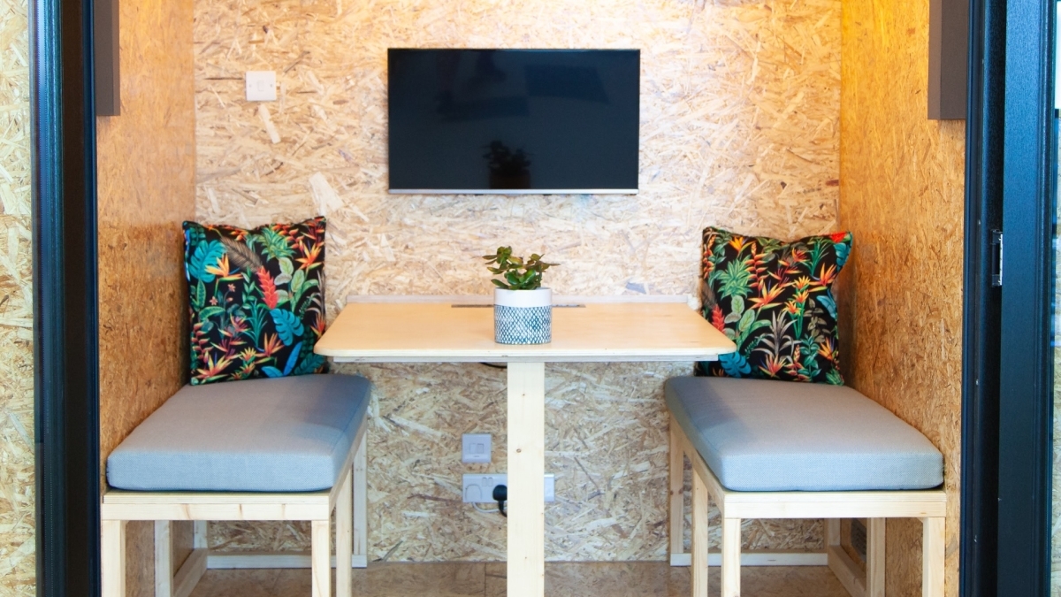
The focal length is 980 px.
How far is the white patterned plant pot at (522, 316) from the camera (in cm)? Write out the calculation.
Opposite edges: (494, 316), (551, 316)
Actual size ≈ 12.3 cm
Size in the image = 551 - 494 = 57 px
Depth = focal length · actual size / size in the image = 980 · 12.3 / 57 = 211.5 cm
